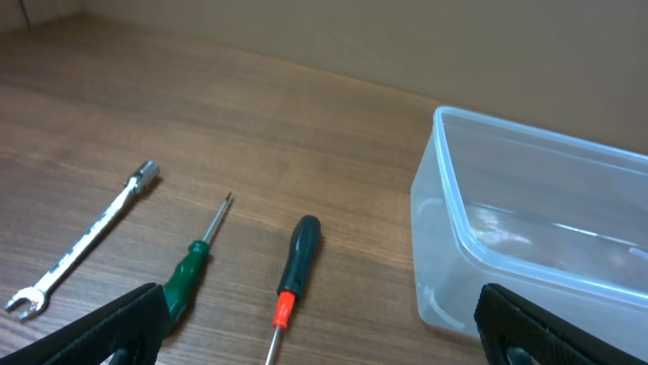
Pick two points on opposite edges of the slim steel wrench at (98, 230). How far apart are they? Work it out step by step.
Actual size: about 13.5 cm
Edges: (28, 302), (158, 170)
Apparent size = sqrt((158 - 28)^2 + (302 - 170)^2) = 185 px
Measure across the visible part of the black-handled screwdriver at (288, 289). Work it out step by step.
Actual size: about 1.8 cm
Edges: (277, 287), (302, 293)
Apparent size = sqrt((302 - 277)^2 + (293 - 287)^2) = 26 px
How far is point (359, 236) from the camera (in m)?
0.299
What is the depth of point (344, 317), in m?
0.237
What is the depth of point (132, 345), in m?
0.081
